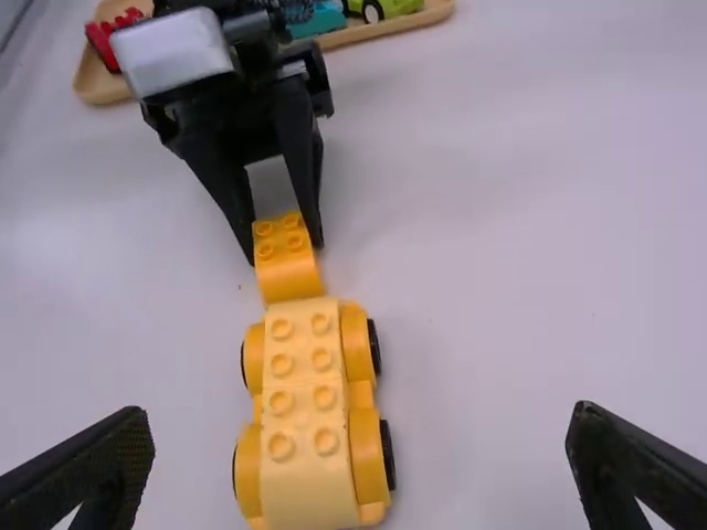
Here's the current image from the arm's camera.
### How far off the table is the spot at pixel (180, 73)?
11.9 cm.

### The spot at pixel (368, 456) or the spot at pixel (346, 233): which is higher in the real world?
The spot at pixel (368, 456).

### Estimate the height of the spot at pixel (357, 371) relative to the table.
2.6 cm.

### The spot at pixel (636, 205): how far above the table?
0.0 cm.

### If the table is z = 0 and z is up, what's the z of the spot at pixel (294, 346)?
4.0 cm.

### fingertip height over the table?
10.0 cm.

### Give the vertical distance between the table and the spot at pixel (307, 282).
1.5 cm.

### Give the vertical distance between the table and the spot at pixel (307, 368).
4.0 cm.

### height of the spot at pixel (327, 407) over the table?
4.1 cm.

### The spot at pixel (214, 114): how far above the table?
7.5 cm.

